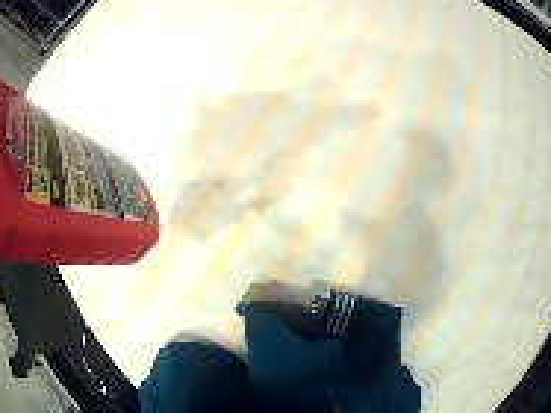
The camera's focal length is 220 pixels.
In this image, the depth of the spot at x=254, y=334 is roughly 21 cm.
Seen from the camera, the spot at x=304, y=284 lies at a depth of 26 cm.
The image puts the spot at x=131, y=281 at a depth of 29 cm.
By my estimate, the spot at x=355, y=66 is 28 cm from the camera.
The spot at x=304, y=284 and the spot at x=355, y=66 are 30 cm apart.
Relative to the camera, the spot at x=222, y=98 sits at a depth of 31 cm.
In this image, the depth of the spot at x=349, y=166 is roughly 27 cm.
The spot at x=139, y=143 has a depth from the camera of 32 cm.
